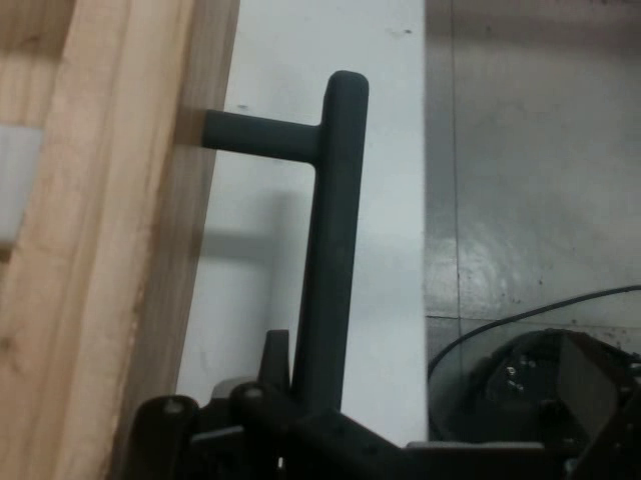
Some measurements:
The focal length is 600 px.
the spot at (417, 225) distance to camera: 29 cm
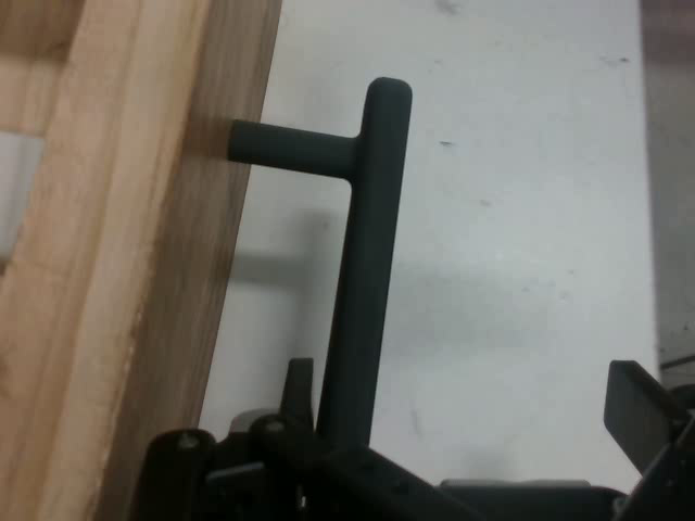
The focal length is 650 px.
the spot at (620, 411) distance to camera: 16 cm
